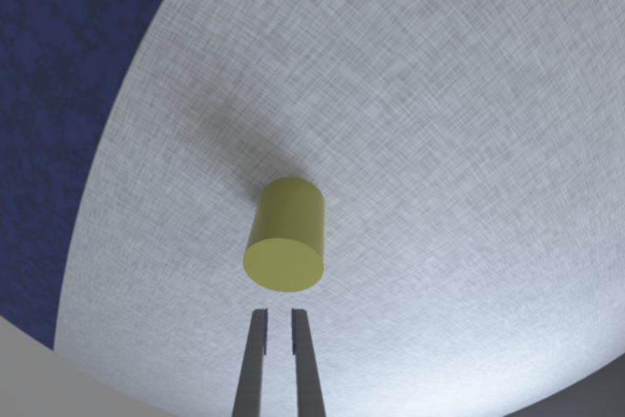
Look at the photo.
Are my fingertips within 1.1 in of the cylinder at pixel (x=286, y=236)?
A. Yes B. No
B
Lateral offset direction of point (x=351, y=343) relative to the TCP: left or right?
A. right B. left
A
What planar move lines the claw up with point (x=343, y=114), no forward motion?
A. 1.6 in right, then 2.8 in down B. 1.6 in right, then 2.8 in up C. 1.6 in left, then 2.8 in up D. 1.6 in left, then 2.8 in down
B
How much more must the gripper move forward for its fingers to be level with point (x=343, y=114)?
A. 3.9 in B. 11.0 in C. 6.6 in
A
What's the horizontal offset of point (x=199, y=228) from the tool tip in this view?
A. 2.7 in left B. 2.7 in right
A
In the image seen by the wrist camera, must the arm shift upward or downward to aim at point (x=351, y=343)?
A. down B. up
A
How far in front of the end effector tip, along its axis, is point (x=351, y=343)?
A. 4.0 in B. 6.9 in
B
